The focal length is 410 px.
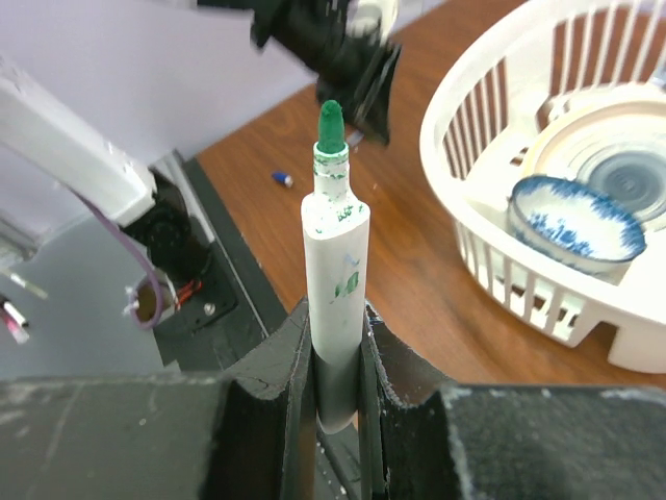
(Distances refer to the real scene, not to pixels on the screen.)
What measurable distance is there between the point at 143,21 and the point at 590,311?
2.261 feet

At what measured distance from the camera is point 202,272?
1.834 feet

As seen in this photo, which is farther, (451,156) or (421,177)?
(421,177)

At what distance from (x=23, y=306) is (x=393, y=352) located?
74.0 centimetres

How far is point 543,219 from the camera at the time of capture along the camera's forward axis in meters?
0.416

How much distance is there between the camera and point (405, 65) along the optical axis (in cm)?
71.8

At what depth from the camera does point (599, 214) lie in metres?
0.395

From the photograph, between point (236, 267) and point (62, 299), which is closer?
point (236, 267)

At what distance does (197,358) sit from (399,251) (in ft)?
0.916

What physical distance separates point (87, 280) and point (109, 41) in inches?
14.17

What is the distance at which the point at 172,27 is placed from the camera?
0.627 m

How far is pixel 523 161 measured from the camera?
0.478 metres

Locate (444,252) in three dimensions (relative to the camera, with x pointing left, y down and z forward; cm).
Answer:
(-12.4, -0.5, 49.0)

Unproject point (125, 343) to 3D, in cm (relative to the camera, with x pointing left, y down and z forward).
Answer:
(28.7, 11.5, 54.0)

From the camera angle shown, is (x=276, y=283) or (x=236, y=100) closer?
(x=276, y=283)

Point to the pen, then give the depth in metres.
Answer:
(335, 266), 0.083 metres

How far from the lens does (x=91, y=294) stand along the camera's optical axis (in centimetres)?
60.8

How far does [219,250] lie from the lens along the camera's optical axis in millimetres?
594
